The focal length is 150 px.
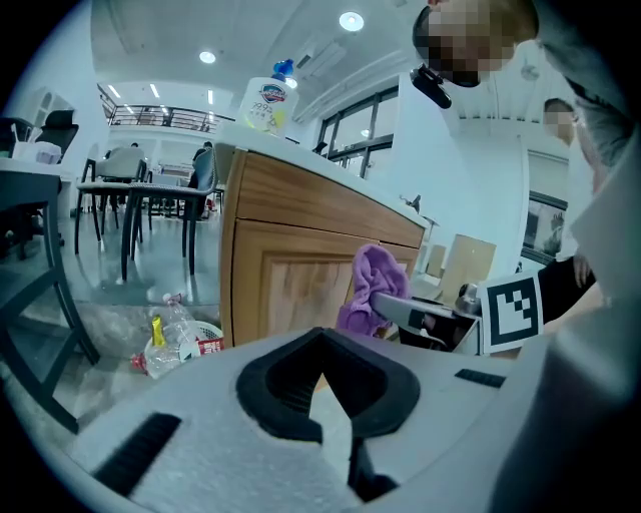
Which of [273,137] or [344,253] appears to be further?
[344,253]

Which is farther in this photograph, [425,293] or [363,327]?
[425,293]

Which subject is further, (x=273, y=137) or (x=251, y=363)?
(x=273, y=137)

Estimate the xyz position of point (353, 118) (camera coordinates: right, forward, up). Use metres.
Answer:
(1.056, 3.756, 4.242)

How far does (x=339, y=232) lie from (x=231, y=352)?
0.686 feet

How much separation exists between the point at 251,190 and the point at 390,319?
21.6 centimetres

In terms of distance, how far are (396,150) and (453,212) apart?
67.32 inches

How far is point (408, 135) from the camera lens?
2.30 metres

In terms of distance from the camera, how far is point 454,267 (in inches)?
70.03

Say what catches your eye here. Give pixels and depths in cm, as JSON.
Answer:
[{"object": "cloth", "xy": [370, 292], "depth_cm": 19.1}]

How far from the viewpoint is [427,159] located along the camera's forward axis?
209.5 cm

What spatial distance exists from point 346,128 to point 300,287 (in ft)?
18.36

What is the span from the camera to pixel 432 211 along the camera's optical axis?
6.911 ft

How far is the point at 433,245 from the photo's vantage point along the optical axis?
203.3 centimetres

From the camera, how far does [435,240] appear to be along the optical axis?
6.772ft

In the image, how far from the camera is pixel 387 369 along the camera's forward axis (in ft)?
0.18

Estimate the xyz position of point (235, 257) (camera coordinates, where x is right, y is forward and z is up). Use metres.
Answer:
(-0.096, 0.162, -0.004)

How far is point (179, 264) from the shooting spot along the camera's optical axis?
2.383ft
